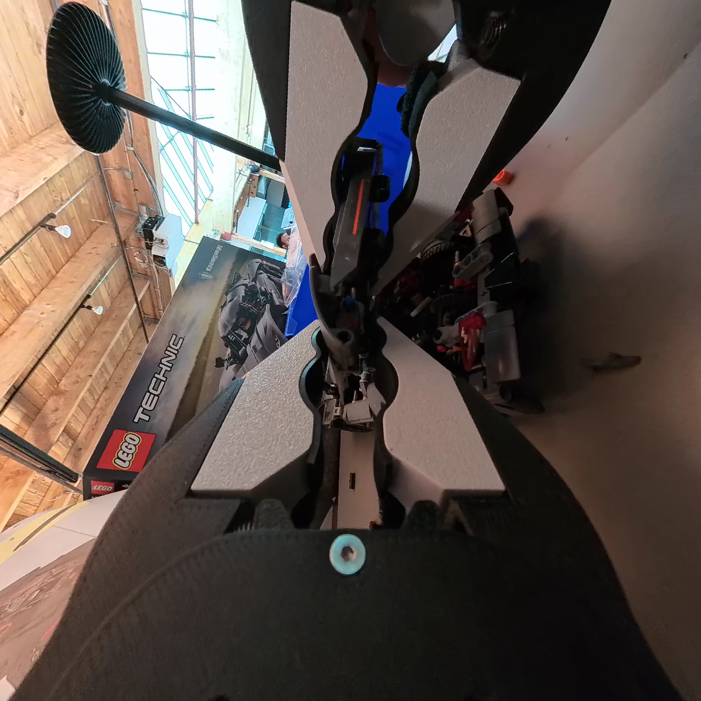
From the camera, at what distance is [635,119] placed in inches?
5.08

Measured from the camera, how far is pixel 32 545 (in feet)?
0.71

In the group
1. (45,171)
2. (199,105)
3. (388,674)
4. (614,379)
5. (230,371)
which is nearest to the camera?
(388,674)

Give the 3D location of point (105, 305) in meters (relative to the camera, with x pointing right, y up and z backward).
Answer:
(-3.730, 0.687, -4.482)

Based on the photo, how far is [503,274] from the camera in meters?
0.14

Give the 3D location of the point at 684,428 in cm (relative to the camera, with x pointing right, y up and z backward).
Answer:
(10.5, -2.4, -9.2)

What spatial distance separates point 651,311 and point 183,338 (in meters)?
0.44

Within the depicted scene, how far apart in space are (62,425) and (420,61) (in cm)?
511.7

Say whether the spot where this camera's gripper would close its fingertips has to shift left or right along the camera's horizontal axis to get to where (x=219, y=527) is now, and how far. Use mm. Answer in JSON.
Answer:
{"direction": "left", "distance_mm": 25}

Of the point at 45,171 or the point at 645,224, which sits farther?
the point at 45,171

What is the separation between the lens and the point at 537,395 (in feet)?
0.46

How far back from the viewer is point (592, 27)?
0.08 metres

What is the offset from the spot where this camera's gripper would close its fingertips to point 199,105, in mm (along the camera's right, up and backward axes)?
(-2344, 3785, -4414)

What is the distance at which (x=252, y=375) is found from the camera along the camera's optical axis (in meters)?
0.10

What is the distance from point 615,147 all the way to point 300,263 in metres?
0.26

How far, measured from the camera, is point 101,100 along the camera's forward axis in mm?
1042

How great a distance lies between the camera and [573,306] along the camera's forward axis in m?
0.14

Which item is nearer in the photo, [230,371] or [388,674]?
[388,674]

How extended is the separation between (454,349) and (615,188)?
0.10 metres

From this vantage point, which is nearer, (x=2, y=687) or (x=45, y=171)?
(x=2, y=687)

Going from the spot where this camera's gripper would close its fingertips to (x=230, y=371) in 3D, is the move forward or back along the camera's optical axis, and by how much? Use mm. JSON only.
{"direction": "forward", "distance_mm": 240}

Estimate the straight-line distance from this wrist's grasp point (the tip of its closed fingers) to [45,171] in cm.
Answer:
381.9

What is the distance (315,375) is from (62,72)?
56.73 inches

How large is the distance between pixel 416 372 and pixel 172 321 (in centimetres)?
40.2

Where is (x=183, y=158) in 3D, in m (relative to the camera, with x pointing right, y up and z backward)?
(-2.784, 3.197, -4.891)

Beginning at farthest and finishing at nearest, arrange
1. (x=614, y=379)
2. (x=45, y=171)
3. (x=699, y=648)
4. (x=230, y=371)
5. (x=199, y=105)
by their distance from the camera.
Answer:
(x=199, y=105) > (x=45, y=171) > (x=230, y=371) > (x=614, y=379) > (x=699, y=648)

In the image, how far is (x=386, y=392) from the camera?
10.7cm
